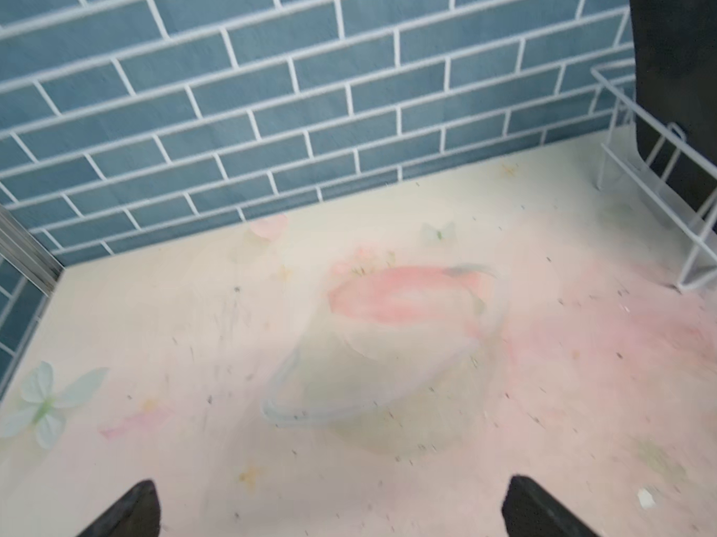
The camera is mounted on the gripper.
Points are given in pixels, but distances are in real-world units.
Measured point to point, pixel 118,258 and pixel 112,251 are 0.055 m apart.
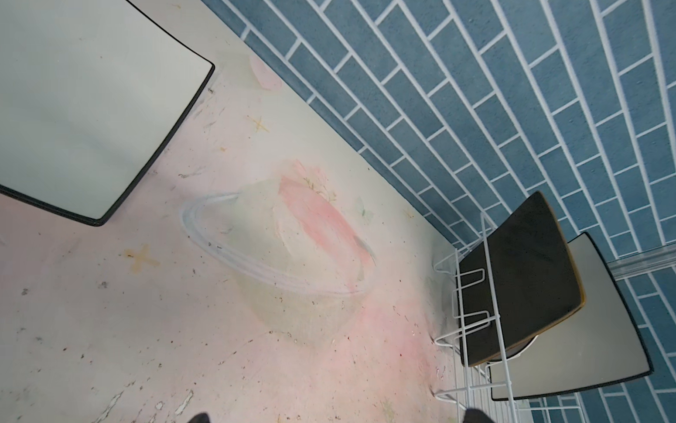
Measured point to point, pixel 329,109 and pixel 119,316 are 0.424 m apart.
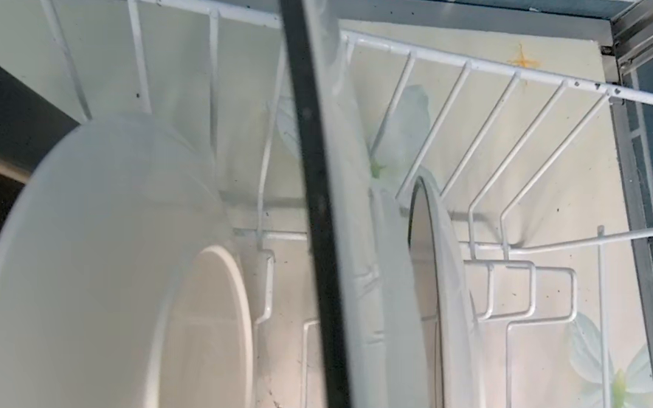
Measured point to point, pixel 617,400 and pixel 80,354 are 0.355 m apart.
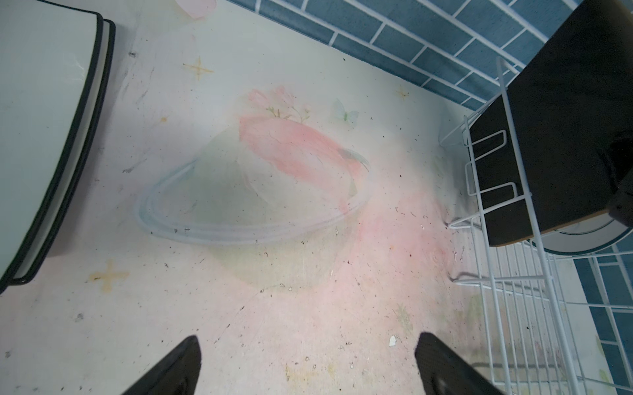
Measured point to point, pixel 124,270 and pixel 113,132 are 0.119 m apart.
